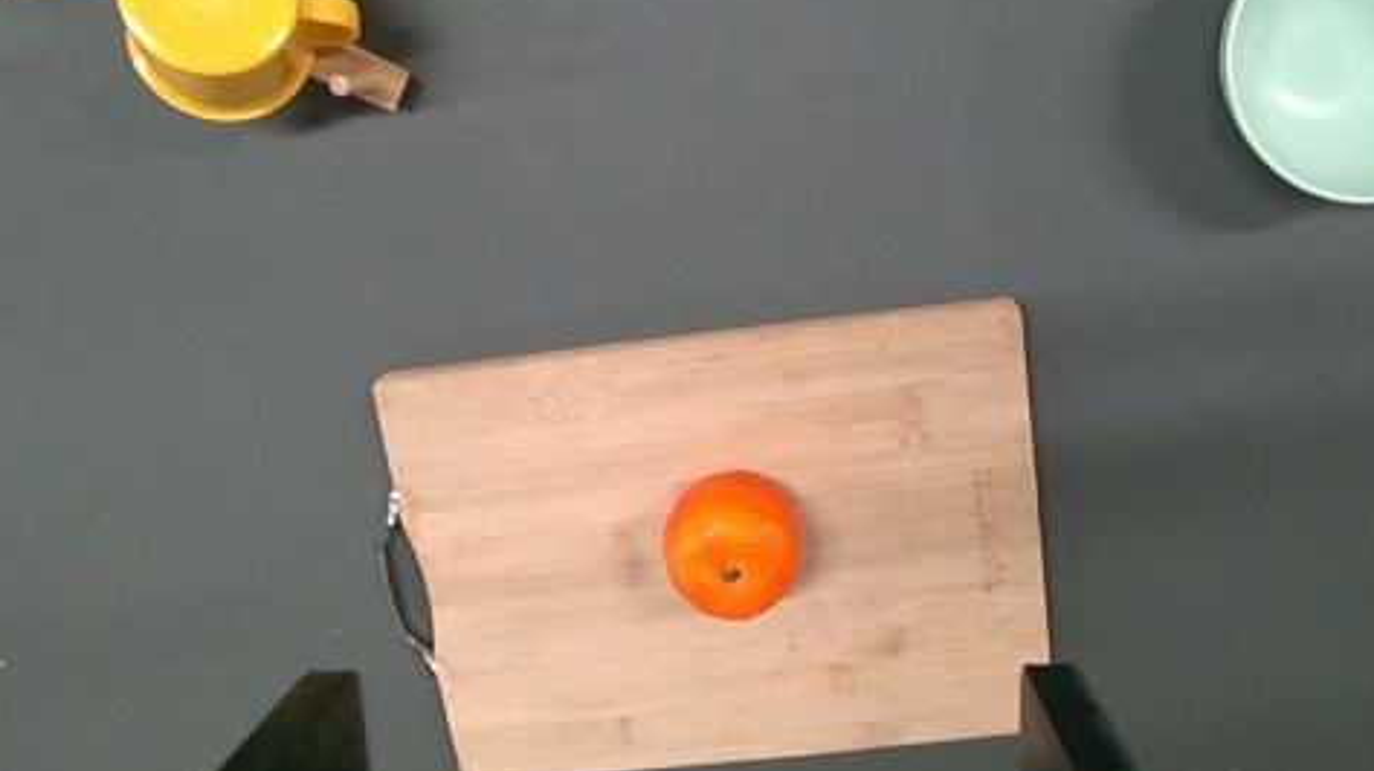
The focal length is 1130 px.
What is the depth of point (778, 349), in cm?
56.4
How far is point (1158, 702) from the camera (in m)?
0.610
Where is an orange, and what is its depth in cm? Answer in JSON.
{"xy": [731, 534], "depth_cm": 53.0}
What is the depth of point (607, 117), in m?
0.554
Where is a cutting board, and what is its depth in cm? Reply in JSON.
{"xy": [543, 465], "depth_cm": 58.2}
